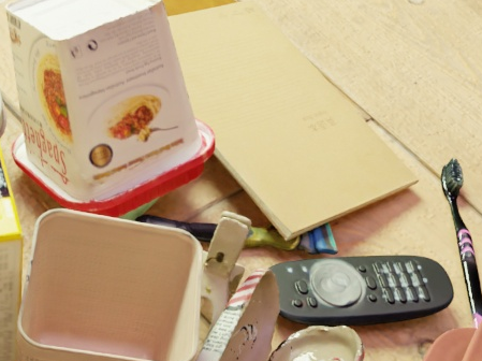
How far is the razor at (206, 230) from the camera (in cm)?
67.4
